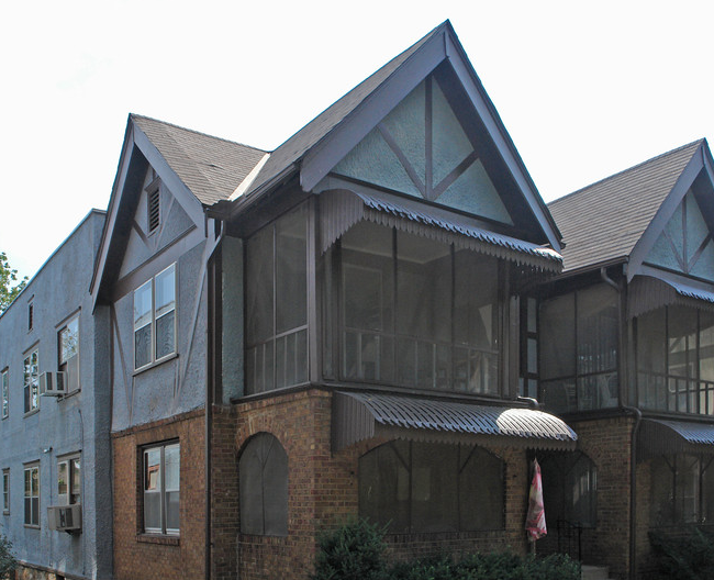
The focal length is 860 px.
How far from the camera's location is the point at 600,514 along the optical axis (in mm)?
15534

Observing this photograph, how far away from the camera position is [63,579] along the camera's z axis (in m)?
19.2

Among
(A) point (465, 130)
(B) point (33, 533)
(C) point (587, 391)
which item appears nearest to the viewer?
(A) point (465, 130)

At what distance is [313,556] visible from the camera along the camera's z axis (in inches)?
432

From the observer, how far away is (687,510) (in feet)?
53.1

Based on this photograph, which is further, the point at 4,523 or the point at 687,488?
the point at 4,523

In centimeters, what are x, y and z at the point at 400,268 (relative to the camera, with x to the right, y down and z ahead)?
(67, -33, 1325)

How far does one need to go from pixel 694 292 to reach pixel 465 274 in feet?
14.9

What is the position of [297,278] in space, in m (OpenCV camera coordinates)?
(-0.87, -0.17, 12.61)

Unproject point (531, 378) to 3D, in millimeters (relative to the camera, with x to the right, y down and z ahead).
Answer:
(3593, 1824, 17534)

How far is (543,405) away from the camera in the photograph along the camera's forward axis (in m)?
16.8

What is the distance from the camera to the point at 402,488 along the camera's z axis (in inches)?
481

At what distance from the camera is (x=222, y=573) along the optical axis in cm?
1277

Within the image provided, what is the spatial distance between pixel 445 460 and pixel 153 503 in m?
5.74

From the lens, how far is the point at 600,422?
15.9 metres

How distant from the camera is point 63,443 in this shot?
19.3 metres

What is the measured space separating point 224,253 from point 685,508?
394 inches

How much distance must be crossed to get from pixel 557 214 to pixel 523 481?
832 centimetres

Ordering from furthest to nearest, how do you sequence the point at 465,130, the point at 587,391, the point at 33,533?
the point at 33,533, the point at 587,391, the point at 465,130

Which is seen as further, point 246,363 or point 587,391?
point 587,391

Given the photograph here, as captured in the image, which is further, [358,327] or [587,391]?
[587,391]

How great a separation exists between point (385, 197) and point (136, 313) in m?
6.29

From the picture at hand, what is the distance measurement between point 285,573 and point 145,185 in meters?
8.28
